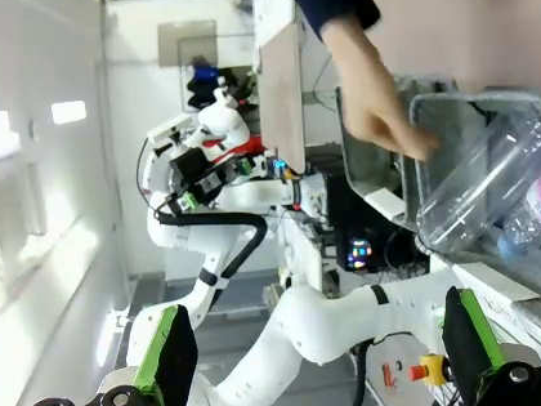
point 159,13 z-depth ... 194.8 in
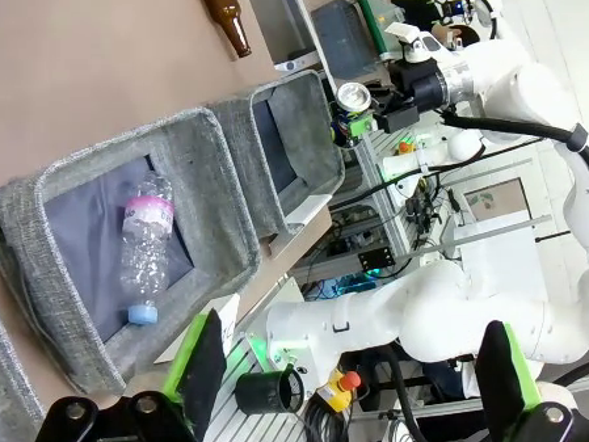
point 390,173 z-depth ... 63.5 in
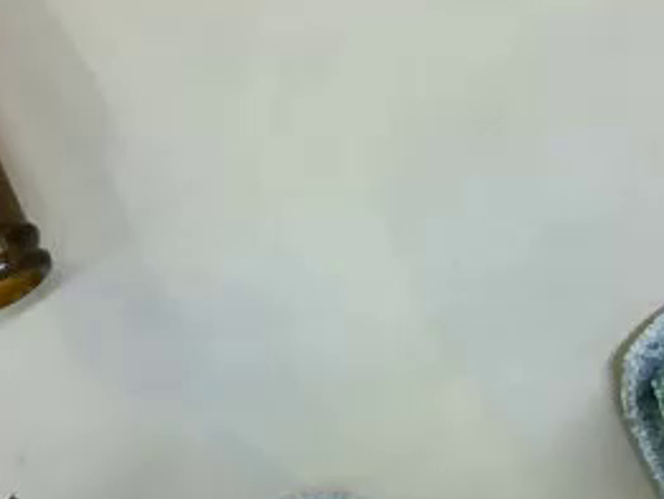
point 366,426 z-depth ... 8.2 in
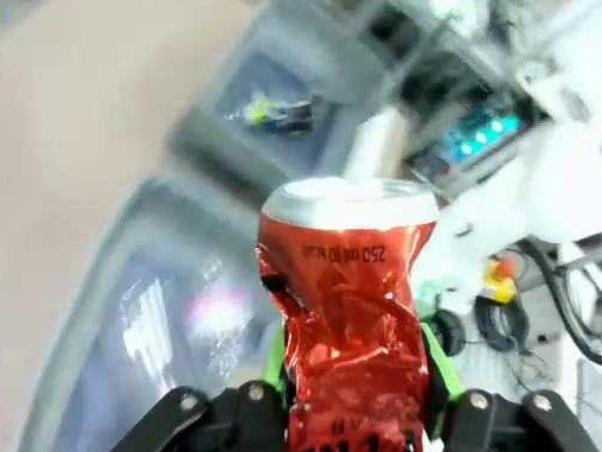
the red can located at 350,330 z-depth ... 4.5 in
